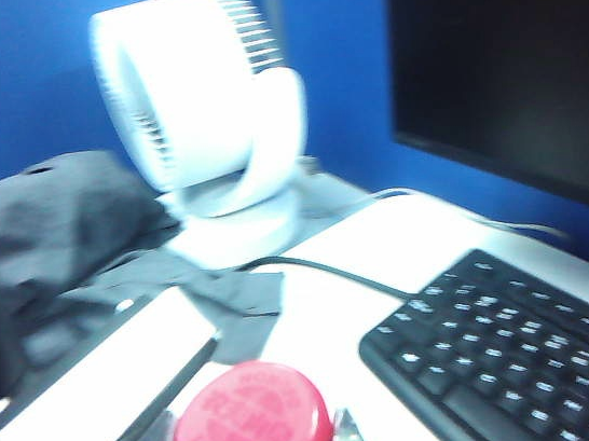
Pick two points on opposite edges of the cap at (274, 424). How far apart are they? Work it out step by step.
Physical size ≈ 2.8 cm
Endpoints: (176, 424), (331, 424)
Apparent size = 331 - 176 = 155 px
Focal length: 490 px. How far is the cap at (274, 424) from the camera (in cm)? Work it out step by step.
Distance from the camera = focal length · physical size / apparent size = 490 · 2.8 / 155 = 8.9 cm
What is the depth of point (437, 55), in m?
0.335
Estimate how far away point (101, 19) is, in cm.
48.3
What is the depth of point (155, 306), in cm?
14.5
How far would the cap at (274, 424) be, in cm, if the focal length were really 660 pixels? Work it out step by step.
Distance from the camera = focal length · physical size / apparent size = 660 · 2.8 / 155 = 11.9 cm
